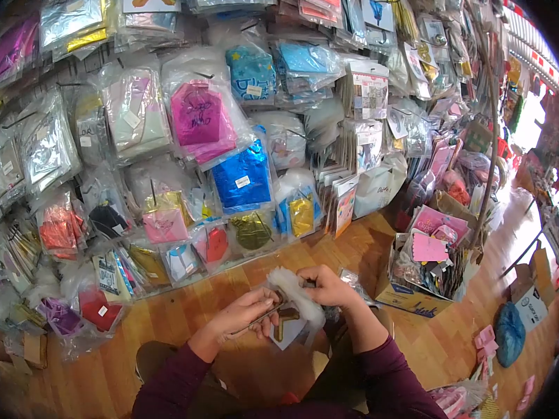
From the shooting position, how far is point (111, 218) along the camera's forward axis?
38.0cm

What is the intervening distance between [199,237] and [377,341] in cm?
57.7

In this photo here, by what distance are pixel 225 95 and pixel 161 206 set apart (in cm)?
29.3

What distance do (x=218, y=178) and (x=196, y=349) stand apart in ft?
1.313

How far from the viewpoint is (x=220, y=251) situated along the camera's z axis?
752mm

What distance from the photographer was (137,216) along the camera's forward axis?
0.468m

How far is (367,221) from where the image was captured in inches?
48.05

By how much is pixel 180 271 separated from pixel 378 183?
2.994 ft

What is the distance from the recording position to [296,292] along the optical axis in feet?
1.122

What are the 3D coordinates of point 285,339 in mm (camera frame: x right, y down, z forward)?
(17, 279, 400)

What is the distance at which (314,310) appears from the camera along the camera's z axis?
344mm

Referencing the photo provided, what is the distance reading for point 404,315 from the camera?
0.787 meters

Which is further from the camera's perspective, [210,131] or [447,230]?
[447,230]

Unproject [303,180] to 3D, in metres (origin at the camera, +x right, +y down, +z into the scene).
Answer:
(0.085, -0.100, 0.740)

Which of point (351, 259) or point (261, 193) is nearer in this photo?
point (261, 193)

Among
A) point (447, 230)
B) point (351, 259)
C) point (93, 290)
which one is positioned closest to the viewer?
point (93, 290)

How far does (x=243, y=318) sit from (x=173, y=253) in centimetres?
38.6

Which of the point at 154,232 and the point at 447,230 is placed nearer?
the point at 154,232

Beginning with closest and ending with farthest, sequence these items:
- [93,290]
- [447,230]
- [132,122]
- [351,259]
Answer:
[132,122] < [93,290] < [447,230] < [351,259]

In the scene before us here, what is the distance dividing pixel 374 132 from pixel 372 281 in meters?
0.688

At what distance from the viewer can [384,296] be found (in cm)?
81.1

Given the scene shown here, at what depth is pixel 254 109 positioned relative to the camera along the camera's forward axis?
0.559 meters

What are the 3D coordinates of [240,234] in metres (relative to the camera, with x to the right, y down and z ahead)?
(-0.145, 0.092, 0.782)
